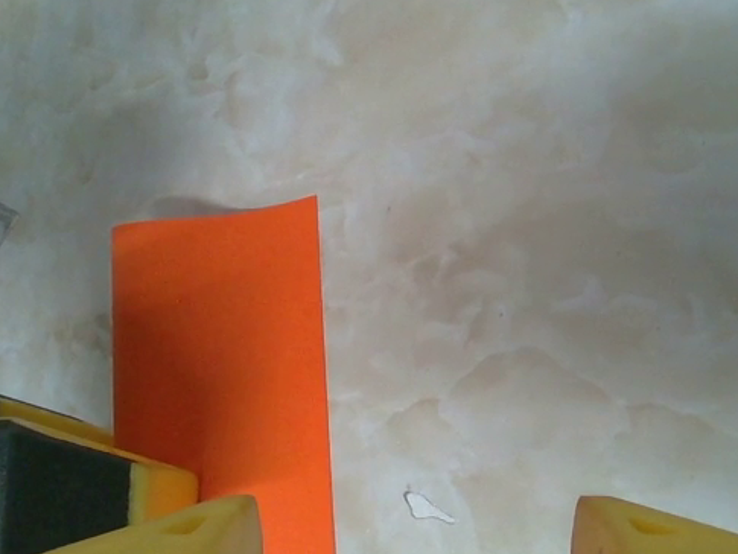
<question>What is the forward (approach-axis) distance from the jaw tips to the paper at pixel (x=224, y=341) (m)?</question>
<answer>0.118</answer>
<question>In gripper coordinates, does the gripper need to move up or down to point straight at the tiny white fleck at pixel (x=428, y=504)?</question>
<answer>down</answer>
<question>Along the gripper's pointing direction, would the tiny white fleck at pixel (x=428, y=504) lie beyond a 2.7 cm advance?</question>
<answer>yes</answer>
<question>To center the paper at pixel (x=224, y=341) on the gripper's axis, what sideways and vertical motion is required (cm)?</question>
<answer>left 6.8 / down 3.4</answer>
